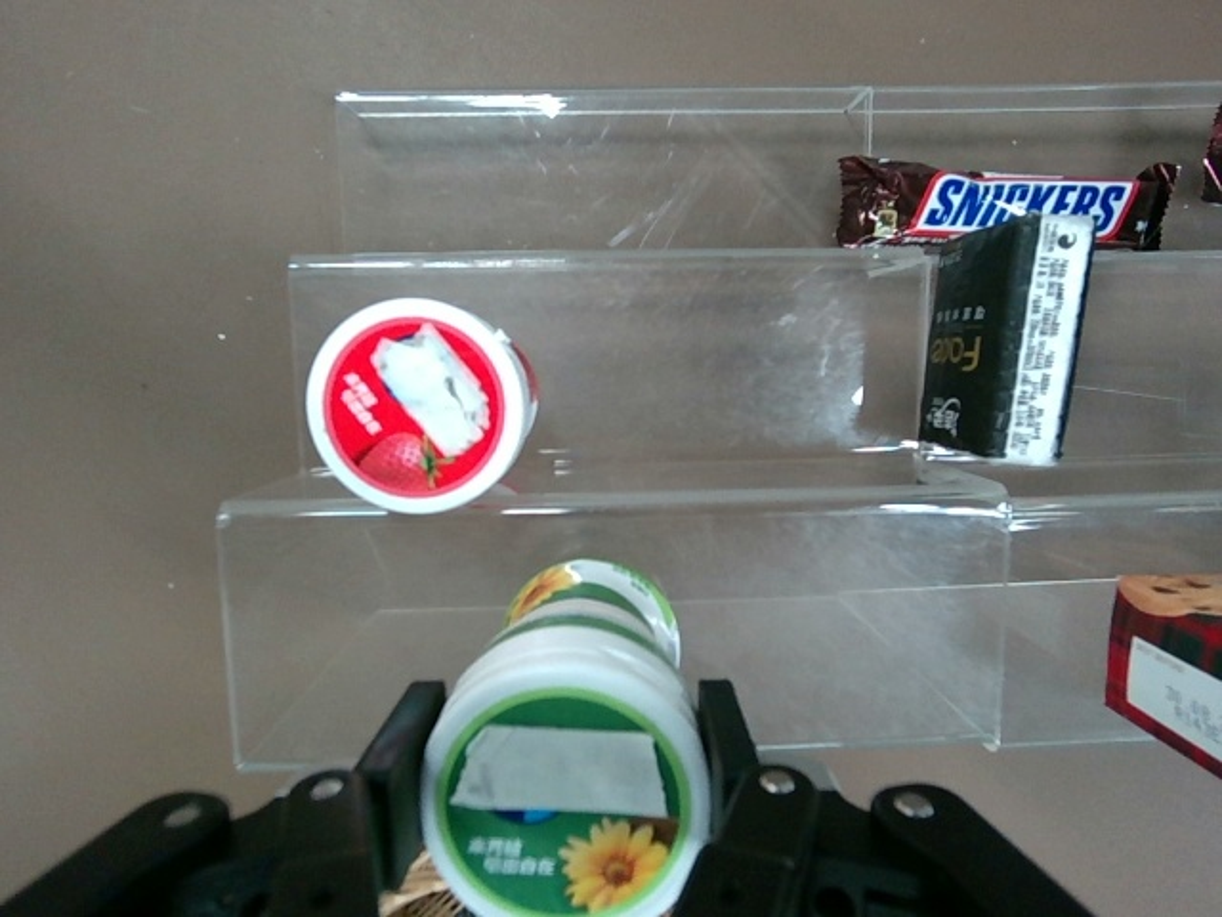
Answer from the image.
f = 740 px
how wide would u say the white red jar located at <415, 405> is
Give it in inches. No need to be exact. 2 in.
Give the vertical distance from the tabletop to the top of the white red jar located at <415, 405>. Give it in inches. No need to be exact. 7 in.
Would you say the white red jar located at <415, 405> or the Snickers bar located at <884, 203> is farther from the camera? The Snickers bar.
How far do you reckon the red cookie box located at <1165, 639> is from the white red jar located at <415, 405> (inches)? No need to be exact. 8 in.
